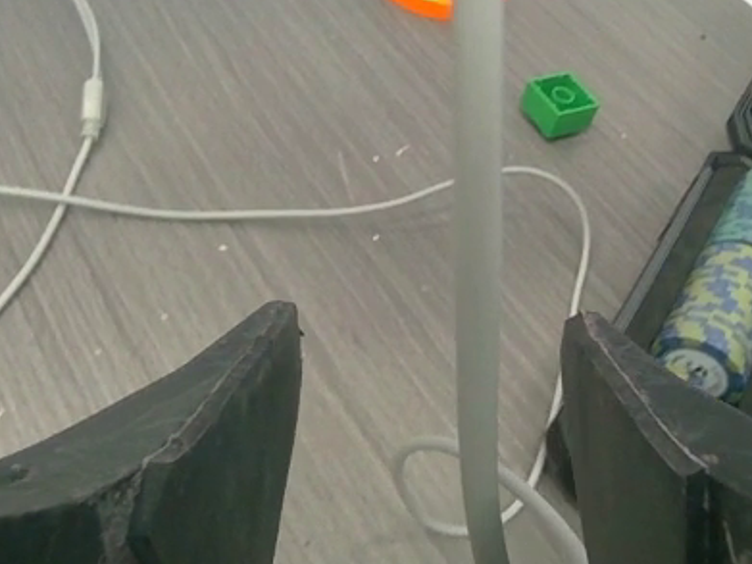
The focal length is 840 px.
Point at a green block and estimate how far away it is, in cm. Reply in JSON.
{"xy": [558, 102], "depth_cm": 48.4}
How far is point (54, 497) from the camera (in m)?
0.064
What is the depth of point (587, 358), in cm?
12.0
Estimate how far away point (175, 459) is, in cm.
8.1
